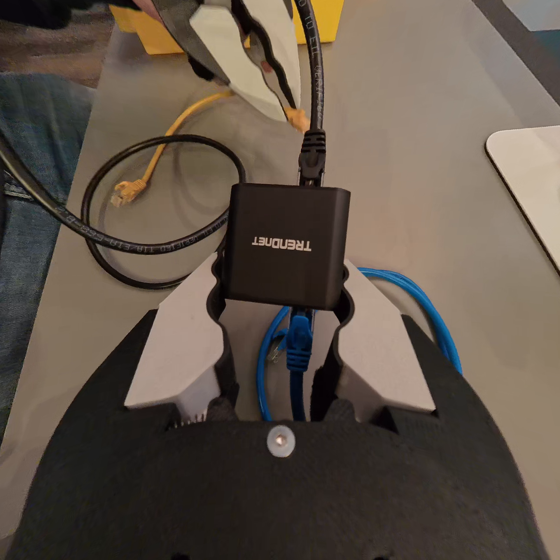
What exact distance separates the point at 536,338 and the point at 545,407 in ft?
0.165

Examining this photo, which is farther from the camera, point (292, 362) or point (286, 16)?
point (286, 16)

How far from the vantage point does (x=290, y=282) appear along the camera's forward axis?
0.316 feet

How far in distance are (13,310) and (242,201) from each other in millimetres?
260

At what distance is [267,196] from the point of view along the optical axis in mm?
99

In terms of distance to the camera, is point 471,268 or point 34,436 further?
point 471,268

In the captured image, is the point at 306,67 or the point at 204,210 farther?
the point at 306,67

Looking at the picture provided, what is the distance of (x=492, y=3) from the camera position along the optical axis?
38.2 cm

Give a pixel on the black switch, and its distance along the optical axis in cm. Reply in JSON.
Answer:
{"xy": [288, 245], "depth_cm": 9.7}

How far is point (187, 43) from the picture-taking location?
0.549 feet

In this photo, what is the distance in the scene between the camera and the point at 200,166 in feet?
0.844

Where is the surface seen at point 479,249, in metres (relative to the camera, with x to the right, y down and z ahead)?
(0.185, -0.029, 0.218)

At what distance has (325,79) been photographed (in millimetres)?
312

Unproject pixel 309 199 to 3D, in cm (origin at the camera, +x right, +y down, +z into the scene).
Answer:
(1.2, -3.3, 9.7)

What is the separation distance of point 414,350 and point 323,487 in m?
0.050

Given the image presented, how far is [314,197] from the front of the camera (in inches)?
3.79

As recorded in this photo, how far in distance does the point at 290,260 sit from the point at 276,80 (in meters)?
0.328

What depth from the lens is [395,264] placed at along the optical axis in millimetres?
213
